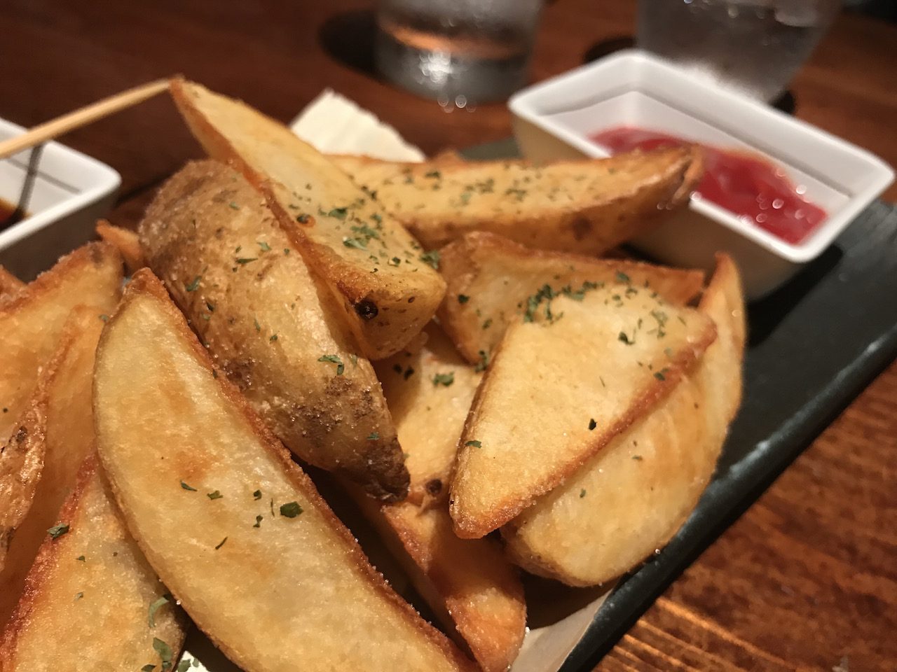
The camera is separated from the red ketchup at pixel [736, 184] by 23.6 cm.
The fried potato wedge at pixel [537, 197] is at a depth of 18.6 cm.
